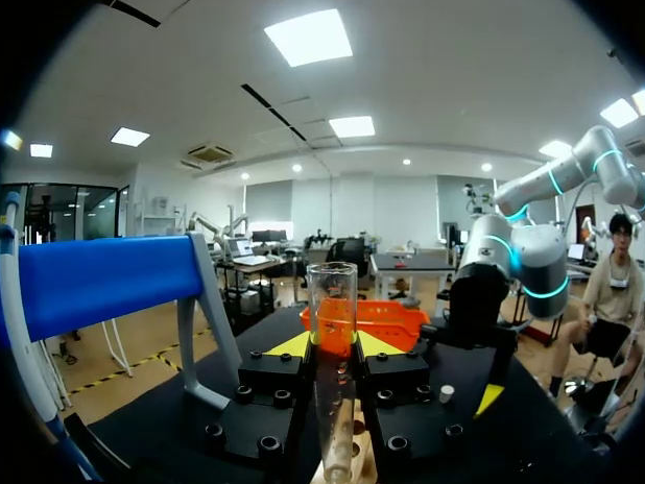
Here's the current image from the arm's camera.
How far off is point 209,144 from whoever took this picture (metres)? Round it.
Close to 3.21 metres.
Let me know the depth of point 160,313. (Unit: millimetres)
Looks like 2331 millimetres.
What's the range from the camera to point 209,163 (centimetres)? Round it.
The depth is 413 centimetres.
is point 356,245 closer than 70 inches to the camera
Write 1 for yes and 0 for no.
0
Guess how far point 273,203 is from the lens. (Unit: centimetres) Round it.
That's 589 centimetres.
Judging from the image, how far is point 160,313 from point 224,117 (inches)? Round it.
Close to 110 inches.
